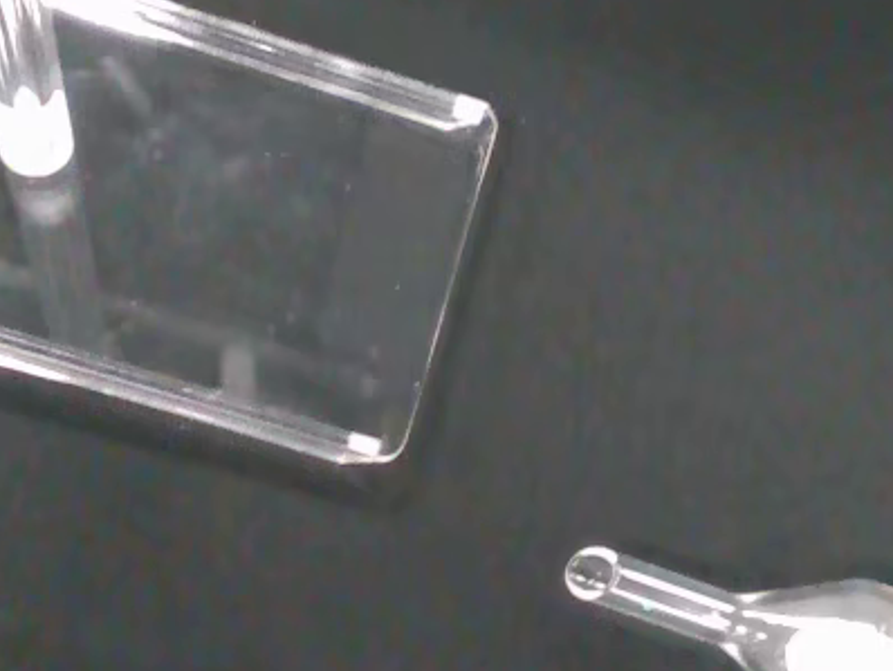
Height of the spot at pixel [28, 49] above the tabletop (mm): 51
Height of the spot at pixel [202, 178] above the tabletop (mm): 0
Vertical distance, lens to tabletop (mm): 296
